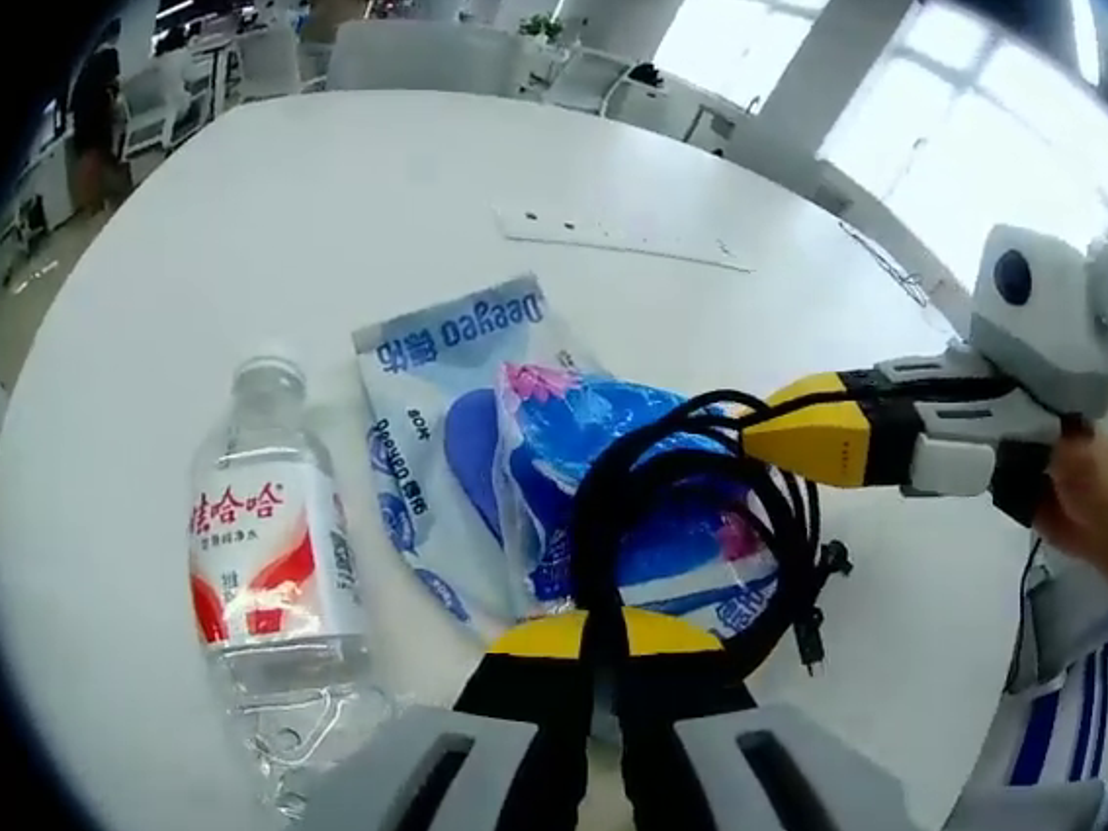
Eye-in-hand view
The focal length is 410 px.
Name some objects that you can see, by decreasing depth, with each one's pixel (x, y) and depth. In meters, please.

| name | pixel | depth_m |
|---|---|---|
| white chair | [636, 104] | 2.404 |
| white power strip | [532, 225] | 0.306 |

